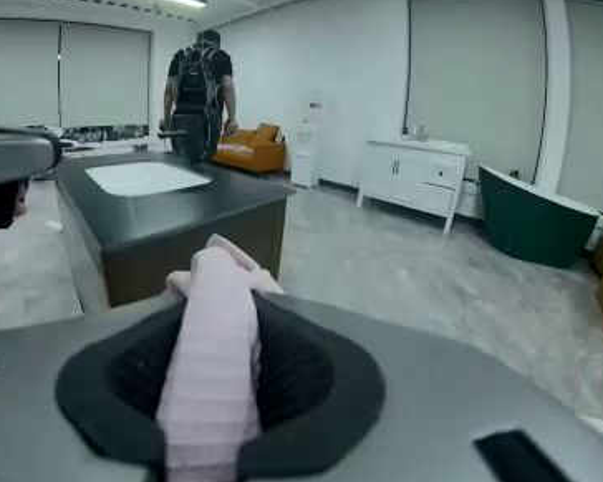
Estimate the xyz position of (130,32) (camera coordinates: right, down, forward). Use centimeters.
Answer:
(-298.8, -375.3, 278.9)

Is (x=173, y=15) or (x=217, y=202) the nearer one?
(x=217, y=202)

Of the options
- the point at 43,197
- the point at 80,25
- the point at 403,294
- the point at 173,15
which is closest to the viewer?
the point at 403,294

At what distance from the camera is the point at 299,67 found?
3.081m

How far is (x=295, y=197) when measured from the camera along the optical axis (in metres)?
2.961

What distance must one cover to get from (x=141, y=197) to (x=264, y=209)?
28.3cm

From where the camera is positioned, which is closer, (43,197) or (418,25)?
(43,197)

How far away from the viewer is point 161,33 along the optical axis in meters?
3.167

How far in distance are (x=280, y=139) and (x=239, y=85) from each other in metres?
1.369

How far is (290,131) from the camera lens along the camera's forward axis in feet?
11.692

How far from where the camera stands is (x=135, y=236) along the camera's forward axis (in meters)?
0.332

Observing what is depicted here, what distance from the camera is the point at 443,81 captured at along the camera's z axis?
7.886 feet

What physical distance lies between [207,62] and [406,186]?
7.171 feet

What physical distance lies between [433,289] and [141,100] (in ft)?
17.363

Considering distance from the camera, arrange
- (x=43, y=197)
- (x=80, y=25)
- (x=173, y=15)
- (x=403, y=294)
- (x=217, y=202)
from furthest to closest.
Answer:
(x=173, y=15) > (x=80, y=25) > (x=43, y=197) > (x=403, y=294) > (x=217, y=202)

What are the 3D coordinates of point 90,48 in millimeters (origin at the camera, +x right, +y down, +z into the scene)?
(-3538, -3211, 2437)

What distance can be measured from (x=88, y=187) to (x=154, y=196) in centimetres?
19.3

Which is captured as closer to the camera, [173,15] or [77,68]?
[77,68]

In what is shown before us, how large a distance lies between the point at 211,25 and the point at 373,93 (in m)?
3.424

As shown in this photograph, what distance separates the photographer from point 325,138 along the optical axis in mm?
3318

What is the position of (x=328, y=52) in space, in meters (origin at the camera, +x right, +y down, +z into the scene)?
(0.506, -2.440, 2.799)

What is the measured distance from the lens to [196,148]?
74.9cm

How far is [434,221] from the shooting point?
107.55 inches
